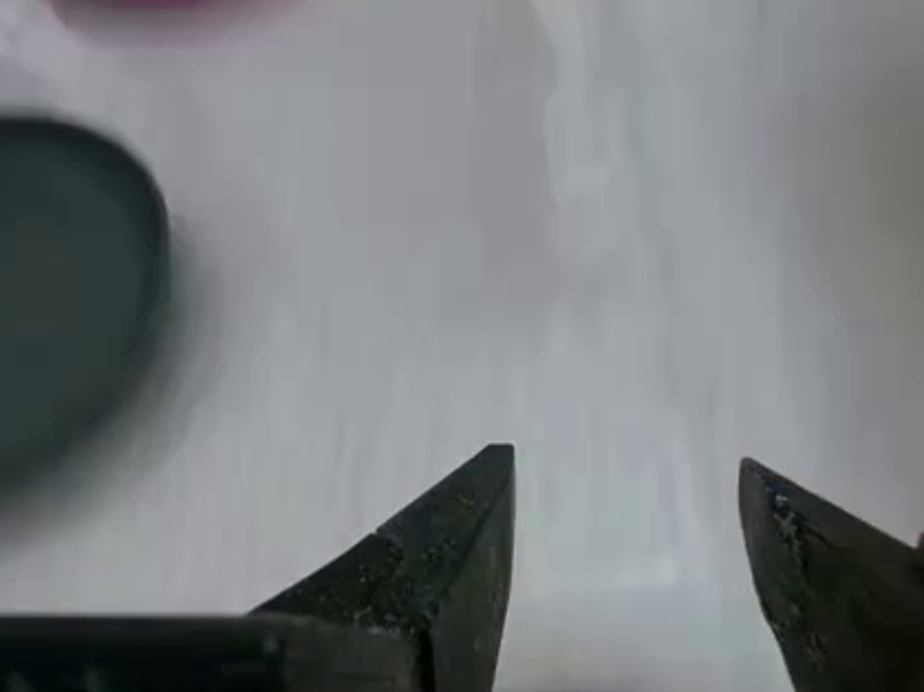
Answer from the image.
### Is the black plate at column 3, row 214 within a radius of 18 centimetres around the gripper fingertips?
No

